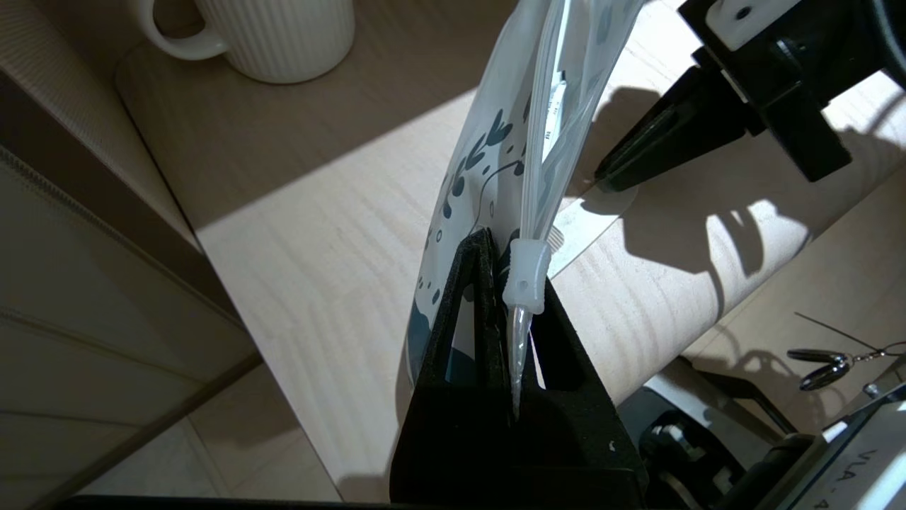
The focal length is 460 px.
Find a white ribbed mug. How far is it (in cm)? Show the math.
Pixel: (281, 40)
Endpoints: (151, 41), (352, 41)
Size in the image = 352 - 151 = 201 px
Real size: about 11.4 cm
Depth = focal length * real size / size in the image = 460 * 11.4 / 201 = 26.1 cm
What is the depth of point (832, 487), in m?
0.31
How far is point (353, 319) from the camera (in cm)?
24.3
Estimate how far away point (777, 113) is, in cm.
16.9
